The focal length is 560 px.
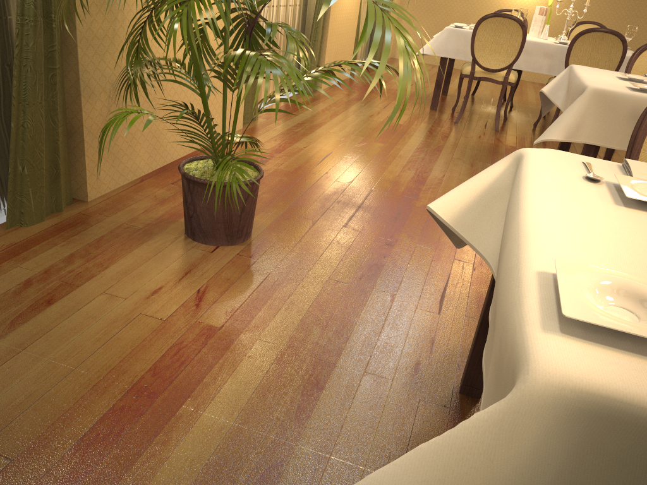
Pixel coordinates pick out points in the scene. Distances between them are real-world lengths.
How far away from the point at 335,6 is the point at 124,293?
430 centimetres

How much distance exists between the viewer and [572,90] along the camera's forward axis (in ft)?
9.72

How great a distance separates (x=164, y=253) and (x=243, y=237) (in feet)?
1.11

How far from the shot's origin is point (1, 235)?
2.19 m

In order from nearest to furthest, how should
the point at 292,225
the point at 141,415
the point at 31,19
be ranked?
1. the point at 141,415
2. the point at 31,19
3. the point at 292,225

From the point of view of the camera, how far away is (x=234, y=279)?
2115 mm

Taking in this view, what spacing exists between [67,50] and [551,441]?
2369 mm

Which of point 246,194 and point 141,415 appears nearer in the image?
point 141,415

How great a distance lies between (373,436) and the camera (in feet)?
4.87

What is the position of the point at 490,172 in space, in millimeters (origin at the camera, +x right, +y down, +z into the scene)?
(412, -172, 1380)

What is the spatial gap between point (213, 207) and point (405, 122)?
293cm

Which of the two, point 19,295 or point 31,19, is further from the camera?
point 31,19

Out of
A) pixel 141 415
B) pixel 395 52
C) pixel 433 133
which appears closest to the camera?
pixel 141 415

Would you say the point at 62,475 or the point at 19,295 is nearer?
the point at 62,475

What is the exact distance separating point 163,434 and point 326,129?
3209 millimetres

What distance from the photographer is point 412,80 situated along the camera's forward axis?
6.90 m

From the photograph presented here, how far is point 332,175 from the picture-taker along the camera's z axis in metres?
3.32

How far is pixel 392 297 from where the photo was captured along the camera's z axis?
2.15 meters

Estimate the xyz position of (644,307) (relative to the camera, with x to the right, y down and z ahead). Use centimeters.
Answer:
(40, 8, 69)

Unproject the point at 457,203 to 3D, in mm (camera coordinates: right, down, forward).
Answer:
(327, -95, 1369)

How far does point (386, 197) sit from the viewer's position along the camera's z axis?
310 cm

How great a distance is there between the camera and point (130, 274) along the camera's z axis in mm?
2056

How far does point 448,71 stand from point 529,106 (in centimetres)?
102
